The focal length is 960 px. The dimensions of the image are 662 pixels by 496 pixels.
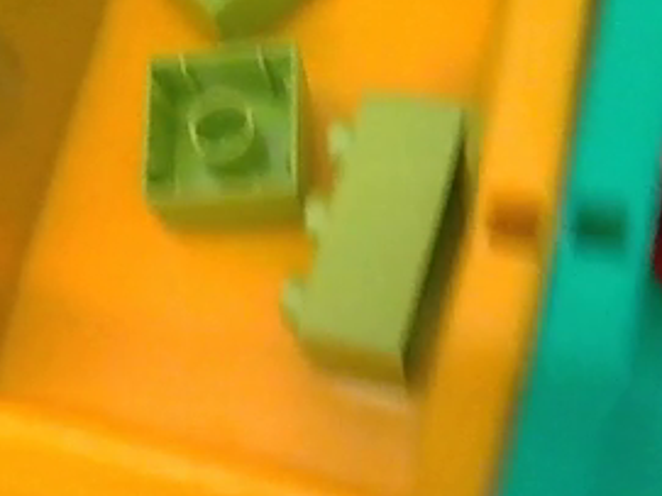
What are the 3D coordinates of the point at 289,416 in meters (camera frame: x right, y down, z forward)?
(-0.009, 0.034, 0.195)

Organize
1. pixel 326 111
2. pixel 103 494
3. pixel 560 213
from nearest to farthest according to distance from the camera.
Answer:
pixel 560 213
pixel 103 494
pixel 326 111

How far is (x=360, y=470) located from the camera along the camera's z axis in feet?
0.622

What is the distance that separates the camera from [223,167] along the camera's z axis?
0.195 metres

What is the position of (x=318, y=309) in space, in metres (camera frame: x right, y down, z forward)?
(-0.002, 0.011, 0.169)

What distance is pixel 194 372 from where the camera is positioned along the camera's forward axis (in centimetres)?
20.0

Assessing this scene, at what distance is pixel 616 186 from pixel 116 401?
0.119m

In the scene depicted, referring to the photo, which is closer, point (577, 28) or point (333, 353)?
point (577, 28)

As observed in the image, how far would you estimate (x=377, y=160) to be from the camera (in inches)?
6.99

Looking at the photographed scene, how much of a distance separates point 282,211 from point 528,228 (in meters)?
0.085

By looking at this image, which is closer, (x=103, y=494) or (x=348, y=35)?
(x=103, y=494)

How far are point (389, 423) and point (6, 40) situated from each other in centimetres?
10.9

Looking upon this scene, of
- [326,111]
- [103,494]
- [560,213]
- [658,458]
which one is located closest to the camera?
[560,213]

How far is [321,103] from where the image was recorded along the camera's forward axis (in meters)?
0.216

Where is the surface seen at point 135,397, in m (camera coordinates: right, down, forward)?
(-0.042, 0.032, 0.200)

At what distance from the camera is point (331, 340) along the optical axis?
0.167 meters

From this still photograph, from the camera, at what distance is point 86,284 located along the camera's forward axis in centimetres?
21.0

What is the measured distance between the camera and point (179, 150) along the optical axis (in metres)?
0.202

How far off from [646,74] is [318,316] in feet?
0.220

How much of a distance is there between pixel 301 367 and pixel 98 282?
5.0 cm

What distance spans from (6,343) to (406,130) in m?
0.099

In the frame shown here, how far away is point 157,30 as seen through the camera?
0.755 ft
